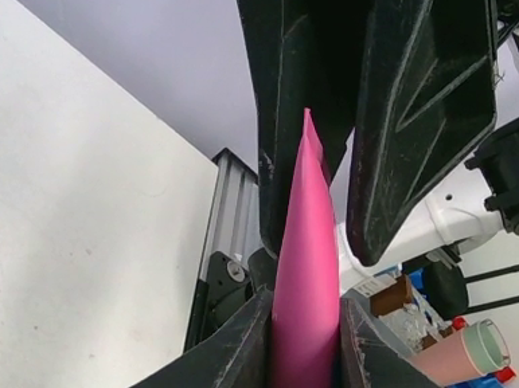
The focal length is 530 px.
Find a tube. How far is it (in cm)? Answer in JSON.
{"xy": [305, 321], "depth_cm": 11.8}
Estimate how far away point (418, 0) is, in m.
0.133
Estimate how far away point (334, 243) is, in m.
0.134
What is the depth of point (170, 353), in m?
0.541
